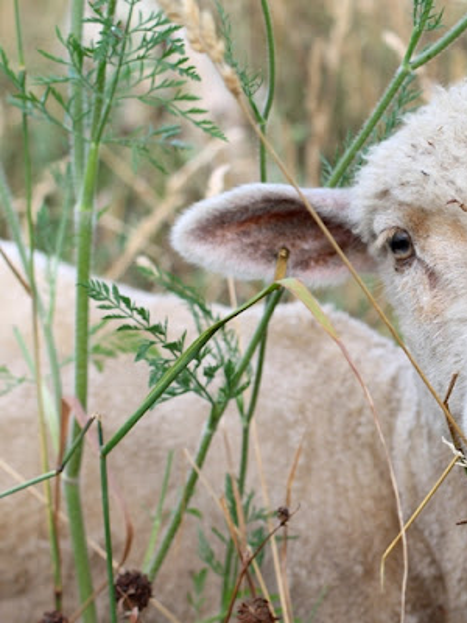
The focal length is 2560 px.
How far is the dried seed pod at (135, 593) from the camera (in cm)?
126.9
